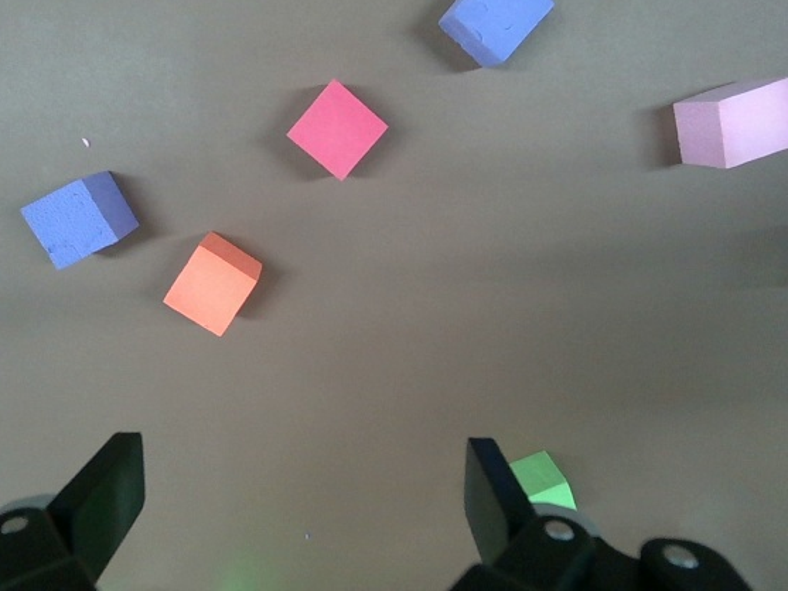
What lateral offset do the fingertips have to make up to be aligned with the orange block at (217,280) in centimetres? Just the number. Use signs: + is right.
-9.7
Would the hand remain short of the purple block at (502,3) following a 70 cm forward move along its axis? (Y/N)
N.
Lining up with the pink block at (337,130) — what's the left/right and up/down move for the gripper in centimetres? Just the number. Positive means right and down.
(0.8, -14.1)
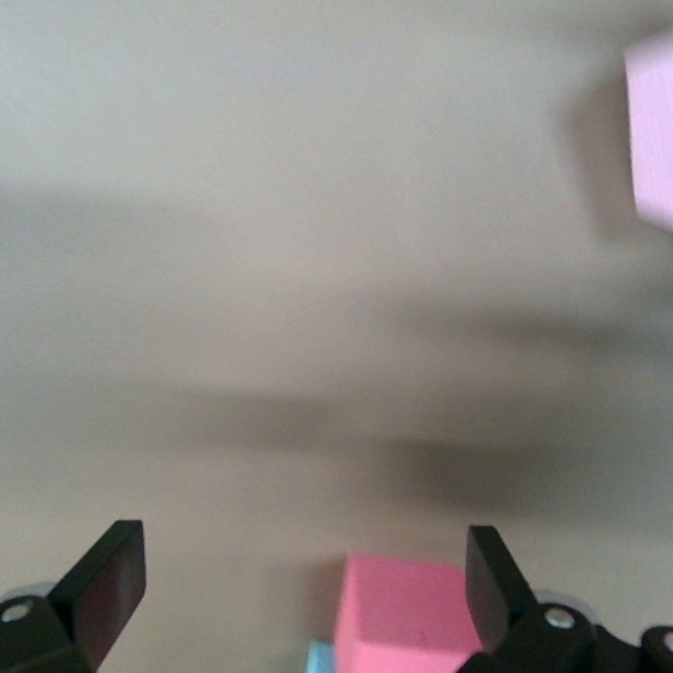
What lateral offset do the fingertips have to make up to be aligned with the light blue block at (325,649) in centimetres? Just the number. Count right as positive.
0.2
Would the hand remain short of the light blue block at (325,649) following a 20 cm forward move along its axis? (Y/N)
N.
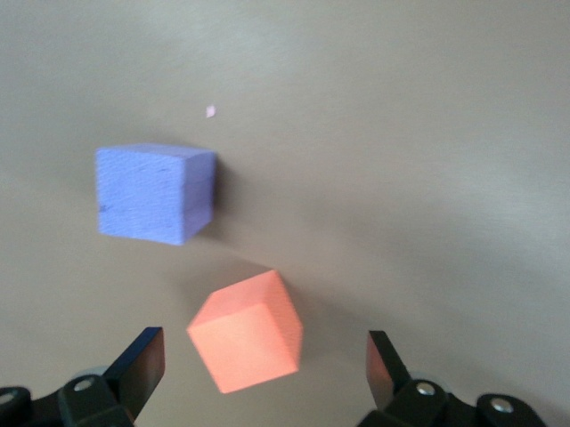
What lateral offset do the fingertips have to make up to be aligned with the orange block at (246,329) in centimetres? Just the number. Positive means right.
-1.9
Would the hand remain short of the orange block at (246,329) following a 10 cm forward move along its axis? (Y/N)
N.
